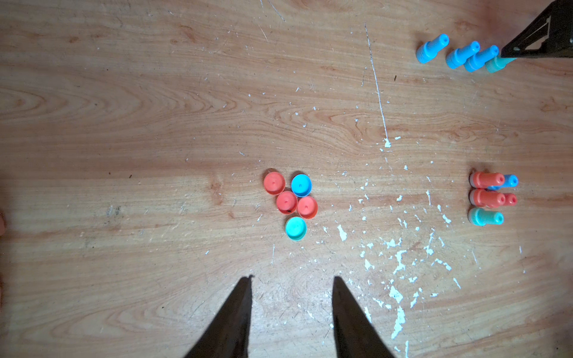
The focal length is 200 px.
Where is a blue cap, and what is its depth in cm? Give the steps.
Location: (301, 185)
Edges: (301, 174), (301, 197)
Size in the image = 197 - 174 = 23 px
Real size ≈ 2.7 cm
Depth = focal length * real size / size in the image = 200 * 2.7 / 23 = 23.5 cm
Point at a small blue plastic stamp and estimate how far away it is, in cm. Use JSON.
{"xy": [426, 52], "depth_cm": 30.8}
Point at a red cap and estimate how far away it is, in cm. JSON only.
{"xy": [307, 209], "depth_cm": 25.2}
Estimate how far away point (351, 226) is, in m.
0.27
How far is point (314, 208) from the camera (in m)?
0.25
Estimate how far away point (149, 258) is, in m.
0.21
